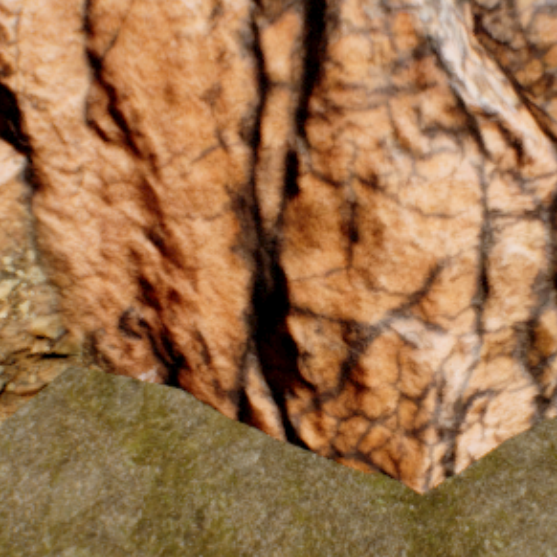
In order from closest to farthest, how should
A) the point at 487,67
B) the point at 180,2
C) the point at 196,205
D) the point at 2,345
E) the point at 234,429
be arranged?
the point at 487,67, the point at 180,2, the point at 196,205, the point at 234,429, the point at 2,345

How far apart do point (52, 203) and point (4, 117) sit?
55.9 inches

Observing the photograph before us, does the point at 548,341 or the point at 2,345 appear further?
the point at 2,345

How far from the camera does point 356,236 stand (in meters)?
8.35

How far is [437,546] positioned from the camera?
8287 millimetres

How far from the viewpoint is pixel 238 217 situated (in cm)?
928

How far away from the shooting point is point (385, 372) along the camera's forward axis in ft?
28.9

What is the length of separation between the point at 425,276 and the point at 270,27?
385 cm

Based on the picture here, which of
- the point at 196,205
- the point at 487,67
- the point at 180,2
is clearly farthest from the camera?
the point at 196,205

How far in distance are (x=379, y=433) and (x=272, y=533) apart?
7.24 ft

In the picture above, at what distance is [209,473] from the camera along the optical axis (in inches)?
400

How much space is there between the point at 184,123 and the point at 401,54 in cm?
332

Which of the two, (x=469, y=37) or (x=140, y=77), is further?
(x=140, y=77)

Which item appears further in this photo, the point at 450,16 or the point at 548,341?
the point at 548,341

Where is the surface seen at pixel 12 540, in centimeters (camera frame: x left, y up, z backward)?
(413, -422, -1032)

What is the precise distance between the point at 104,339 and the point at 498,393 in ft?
23.0

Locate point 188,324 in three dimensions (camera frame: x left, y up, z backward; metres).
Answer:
(1.40, -0.80, -10.52)

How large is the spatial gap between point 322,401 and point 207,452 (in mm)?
2299

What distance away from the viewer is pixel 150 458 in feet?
34.7

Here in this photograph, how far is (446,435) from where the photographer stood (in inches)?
343

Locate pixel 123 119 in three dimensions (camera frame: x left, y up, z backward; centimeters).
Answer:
(219, 231, -986)

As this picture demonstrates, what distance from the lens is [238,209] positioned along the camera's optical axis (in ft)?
30.3

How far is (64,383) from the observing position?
12078mm
